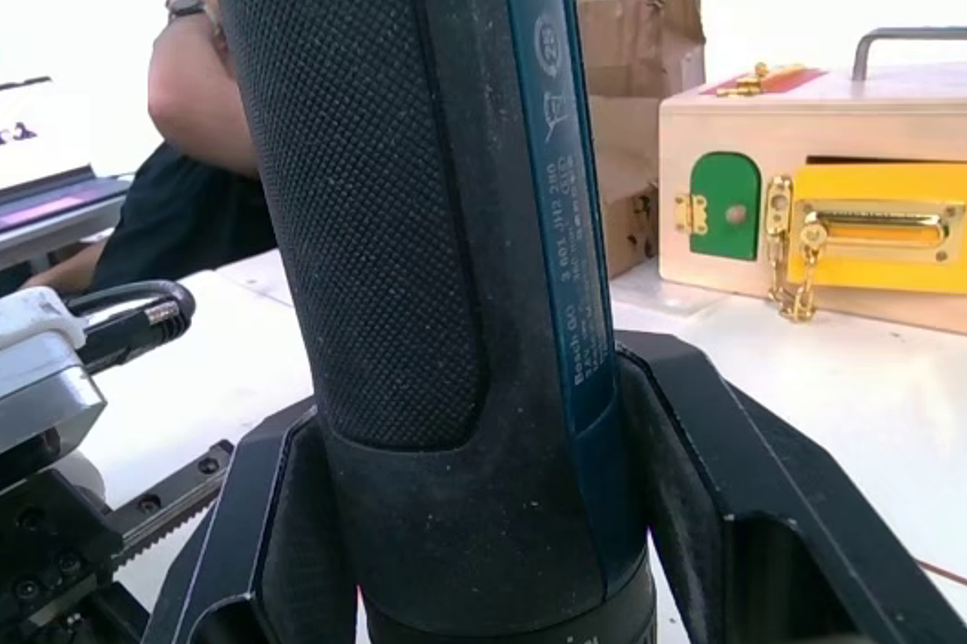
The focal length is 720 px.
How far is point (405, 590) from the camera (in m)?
0.081
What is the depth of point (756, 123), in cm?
40.7
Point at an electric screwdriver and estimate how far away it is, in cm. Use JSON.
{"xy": [407, 48], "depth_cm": 6.0}
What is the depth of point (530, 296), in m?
0.067
